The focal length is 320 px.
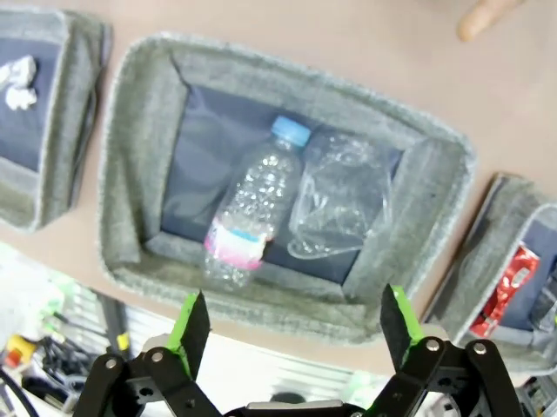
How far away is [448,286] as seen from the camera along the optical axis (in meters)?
0.33

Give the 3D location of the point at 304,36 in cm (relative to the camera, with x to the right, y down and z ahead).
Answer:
(2.5, -16.6, 26.1)

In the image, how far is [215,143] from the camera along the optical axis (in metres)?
0.29

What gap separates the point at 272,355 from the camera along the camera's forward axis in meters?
0.58

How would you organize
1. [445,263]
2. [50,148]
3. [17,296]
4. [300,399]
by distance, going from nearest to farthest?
[50,148] → [445,263] → [17,296] → [300,399]

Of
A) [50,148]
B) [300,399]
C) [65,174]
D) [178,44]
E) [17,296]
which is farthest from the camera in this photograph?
[300,399]

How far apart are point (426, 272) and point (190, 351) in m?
0.22

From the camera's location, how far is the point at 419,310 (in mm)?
361

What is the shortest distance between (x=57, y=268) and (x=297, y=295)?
323 mm

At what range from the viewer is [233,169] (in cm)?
30.0

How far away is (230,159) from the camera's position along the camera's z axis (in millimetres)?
297

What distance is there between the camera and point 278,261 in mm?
335

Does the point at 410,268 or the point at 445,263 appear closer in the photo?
the point at 410,268

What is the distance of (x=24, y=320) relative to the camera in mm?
441

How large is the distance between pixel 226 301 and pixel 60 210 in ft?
0.68

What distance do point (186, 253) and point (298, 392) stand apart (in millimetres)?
471

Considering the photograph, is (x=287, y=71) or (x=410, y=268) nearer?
(x=287, y=71)

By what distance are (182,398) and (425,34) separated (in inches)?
13.26

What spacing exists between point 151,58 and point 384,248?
11.27 inches

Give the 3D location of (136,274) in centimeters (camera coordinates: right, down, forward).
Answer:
(-13.2, 5.4, 27.7)

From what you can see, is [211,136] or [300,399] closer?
[211,136]

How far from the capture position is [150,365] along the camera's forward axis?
90mm

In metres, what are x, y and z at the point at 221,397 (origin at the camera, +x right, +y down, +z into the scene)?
(-0.125, 0.409, 0.636)
